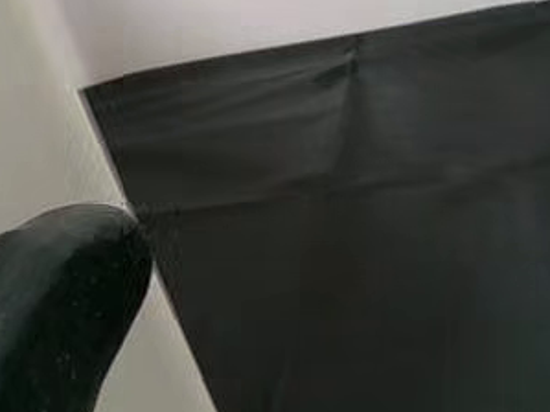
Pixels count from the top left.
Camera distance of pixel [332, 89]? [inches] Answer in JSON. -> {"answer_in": 22.1}
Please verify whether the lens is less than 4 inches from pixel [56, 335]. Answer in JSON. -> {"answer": true}
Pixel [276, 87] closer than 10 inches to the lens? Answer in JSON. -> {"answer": false}
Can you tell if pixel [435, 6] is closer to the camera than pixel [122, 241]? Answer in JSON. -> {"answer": false}
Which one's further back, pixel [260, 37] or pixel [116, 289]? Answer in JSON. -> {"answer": "pixel [260, 37]"}
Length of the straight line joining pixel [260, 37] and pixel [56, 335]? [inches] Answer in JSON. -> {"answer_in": 24.7}
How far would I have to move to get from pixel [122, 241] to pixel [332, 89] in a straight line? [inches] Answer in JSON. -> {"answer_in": 18.8}
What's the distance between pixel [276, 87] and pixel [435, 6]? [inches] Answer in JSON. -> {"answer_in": 6.4}
